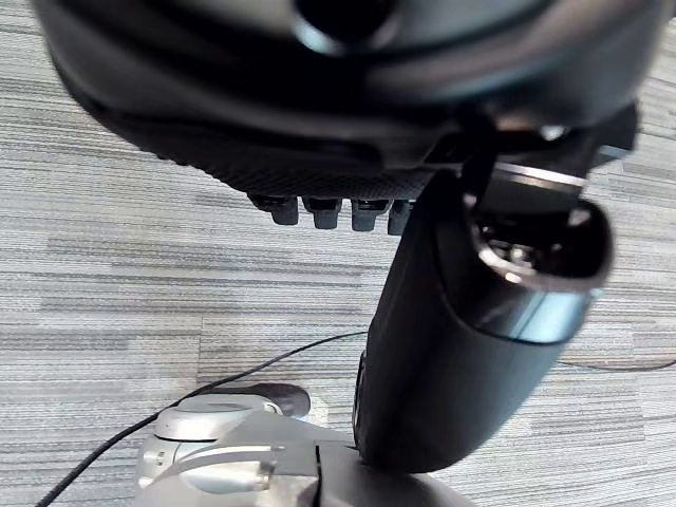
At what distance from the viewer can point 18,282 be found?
0.51m

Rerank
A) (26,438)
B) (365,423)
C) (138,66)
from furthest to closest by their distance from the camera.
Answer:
(26,438) > (365,423) > (138,66)

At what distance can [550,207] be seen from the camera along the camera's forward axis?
0.155 feet

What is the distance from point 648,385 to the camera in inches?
29.05

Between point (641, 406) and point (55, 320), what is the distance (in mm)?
1211

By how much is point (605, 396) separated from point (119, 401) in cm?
98.1

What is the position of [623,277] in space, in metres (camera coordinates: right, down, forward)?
(0.678, 0.016, 0.775)

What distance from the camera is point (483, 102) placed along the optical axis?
4.2 cm

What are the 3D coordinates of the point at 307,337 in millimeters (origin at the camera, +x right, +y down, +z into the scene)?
(-80, 126, 590)

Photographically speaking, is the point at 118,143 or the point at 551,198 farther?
the point at 118,143

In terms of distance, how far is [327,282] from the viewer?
0.61 m

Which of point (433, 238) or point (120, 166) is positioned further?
point (120, 166)

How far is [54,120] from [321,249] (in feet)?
1.75

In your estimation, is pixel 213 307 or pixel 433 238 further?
pixel 213 307

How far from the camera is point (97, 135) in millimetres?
570

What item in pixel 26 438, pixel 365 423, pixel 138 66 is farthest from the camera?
pixel 26 438

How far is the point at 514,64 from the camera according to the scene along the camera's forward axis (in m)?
0.04

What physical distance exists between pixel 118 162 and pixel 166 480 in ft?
2.09

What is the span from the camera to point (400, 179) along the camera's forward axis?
65 mm

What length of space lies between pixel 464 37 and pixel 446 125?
11 millimetres

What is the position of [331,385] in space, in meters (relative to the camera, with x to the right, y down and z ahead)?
(-0.036, 0.213, 0.584)

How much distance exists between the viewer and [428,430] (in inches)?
2.61

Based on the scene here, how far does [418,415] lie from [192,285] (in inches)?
22.86
